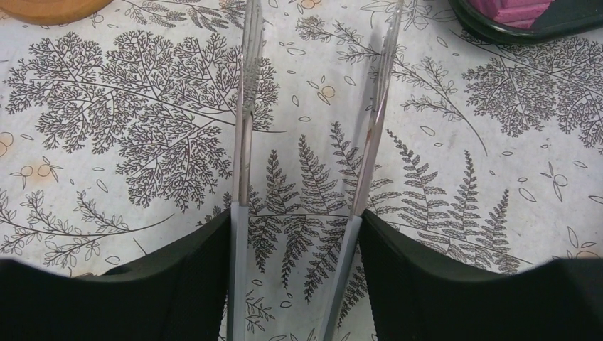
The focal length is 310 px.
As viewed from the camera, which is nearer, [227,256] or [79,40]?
[227,256]

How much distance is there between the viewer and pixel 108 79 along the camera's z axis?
0.572ft

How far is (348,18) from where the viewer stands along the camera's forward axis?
0.611 feet

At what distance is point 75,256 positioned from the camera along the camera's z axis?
14.8cm

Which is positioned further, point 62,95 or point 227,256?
point 62,95

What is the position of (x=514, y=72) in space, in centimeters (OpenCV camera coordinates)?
(12.4, -5.9, 17.7)

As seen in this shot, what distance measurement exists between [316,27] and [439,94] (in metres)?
0.08

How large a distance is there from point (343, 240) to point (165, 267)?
9.3cm

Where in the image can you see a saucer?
(50, 8)

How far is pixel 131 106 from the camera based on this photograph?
0.557 ft

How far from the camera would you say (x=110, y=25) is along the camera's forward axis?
0.18 meters

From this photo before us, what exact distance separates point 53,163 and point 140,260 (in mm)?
121

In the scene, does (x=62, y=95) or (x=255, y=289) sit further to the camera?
(x=62, y=95)

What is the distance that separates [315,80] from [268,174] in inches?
2.40

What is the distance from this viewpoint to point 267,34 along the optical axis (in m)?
0.18

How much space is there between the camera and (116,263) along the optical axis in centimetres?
14.8

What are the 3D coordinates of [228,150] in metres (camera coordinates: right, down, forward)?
(-0.040, -0.012, 0.163)

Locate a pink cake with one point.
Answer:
(529, 9)

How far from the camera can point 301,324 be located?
141 millimetres
